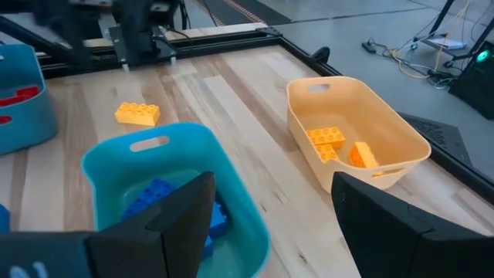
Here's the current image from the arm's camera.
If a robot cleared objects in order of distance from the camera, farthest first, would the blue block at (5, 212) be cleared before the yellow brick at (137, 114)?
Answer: No
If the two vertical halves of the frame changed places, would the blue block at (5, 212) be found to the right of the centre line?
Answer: Yes
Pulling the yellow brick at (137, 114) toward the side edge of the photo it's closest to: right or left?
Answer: Left
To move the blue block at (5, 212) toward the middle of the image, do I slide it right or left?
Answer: Right
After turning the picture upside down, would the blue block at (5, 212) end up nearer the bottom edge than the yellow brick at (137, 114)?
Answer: No
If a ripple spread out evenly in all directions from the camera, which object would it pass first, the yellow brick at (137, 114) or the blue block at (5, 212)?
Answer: The blue block
